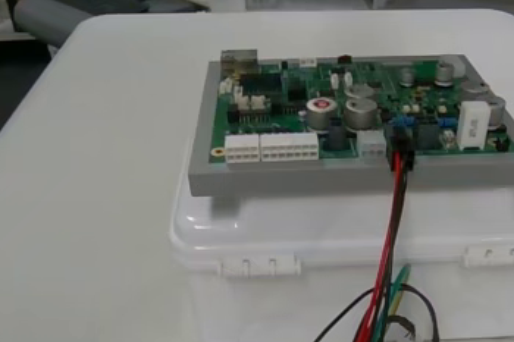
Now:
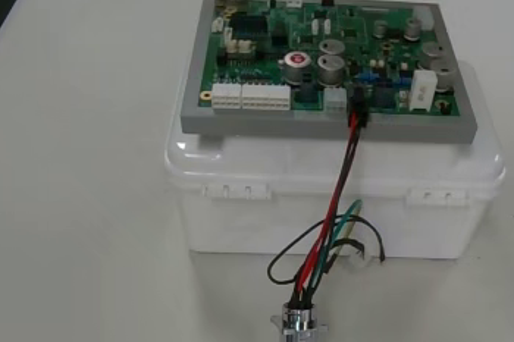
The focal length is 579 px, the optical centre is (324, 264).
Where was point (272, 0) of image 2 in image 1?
[283, 63]
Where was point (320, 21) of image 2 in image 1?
[340, 76]
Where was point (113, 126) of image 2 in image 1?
[112, 223]
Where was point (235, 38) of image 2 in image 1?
[247, 95]
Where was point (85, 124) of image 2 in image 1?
[81, 222]
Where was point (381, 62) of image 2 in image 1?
[415, 107]
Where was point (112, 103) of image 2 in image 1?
[111, 200]
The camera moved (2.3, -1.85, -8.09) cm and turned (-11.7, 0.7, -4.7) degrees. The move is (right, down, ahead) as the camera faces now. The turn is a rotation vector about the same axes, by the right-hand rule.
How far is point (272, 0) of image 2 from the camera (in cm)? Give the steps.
In image 1: (283, 63)
Lens distortion: small
Corrected for the turn = (283, 63) rotated by (11.7, -0.7, 4.7) degrees = (295, -85)
Parallax in y = -85 - 0 = -85 px
Pixels from centre = -85 - 264 = -349 px
Depth = (focal length · move down - pixels from centre · move ahead) / parallax = (579 · (-1.85) - (-349) · (-8.09)) / (-85) = (-1071.15 - 2823.41) / (-85) = -3894.56 / (-85) = 45.8 cm
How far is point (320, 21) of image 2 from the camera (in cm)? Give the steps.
In image 1: (340, 76)
Lens distortion: small
Corrected for the turn = (340, 76) rotated by (11.7, -0.7, 4.7) degrees = (356, -64)
Parallax in y = -64 - 21 = -85 px
Pixels from centre = -64 - 264 = -328 px
Depth = (focal length · move down - pixels from centre · move ahead) / parallax = (579 · (-1.85) - (-328) · (-8.09)) / (-85) = (-1071.15 - 2653.52) / (-85) = -3724.67 / (-85) = 43.8 cm
